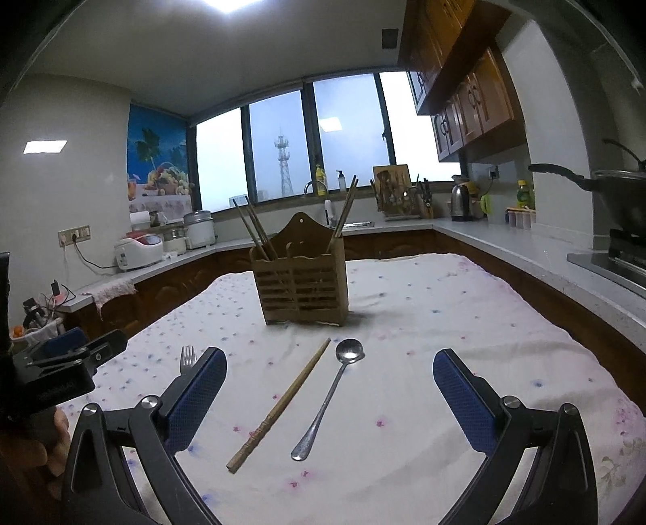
Operator: Tell me the distance between the camera and the single wooden chopstick at (283, 406). Measure in m. Just the number.
Robot: 0.226
Operator: what's the real distance the steel spoon at (329, 397) to the single wooden chopstick at (283, 406)
Measure in m. Just the number.
Robot: 0.048
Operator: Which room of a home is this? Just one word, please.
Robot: Kitchen
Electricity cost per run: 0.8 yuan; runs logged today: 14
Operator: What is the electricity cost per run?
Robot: 0.8 yuan
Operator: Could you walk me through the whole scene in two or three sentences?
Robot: A table covered with a pale floral cloth holds a slatted utensil holder with chopsticks in it, and a chopstick, a spoon and a fork lie on the cloth. Behind it, a light countertop with wooden cabinets runs around the room, carrying small appliances, bottles and a knife holder. Wide windows at the back show a pale sky and a lattice tower, while black gripper jaws with blue pads show in the foreground.
Operator: What's the z-distance of the upright wooden utensil holder at (303, 278) from the camera, in m? Just the number.
Robot: 0.393
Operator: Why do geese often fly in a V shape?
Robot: Flying in a V lets each goose save energy by using the lift from the bird ahead.
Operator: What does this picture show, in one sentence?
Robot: It shows a gripper's view of a kitchen table with a utensil holder, a loose chopstick, a spoon and a fork on a floral cloth.
